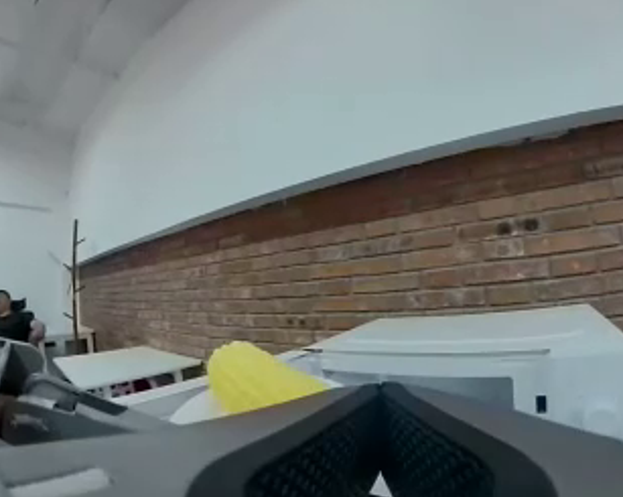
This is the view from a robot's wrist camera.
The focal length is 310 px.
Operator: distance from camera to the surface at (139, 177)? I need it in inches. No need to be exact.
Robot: Roughly 76 in.
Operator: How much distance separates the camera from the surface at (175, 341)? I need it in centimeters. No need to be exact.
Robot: Roughly 181 cm.
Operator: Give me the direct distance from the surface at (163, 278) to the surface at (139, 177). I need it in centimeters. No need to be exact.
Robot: Roughly 67 cm.
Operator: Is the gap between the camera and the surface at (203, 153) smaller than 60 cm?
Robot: No.
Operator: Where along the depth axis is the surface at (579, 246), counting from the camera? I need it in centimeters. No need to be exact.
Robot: Roughly 57 cm.
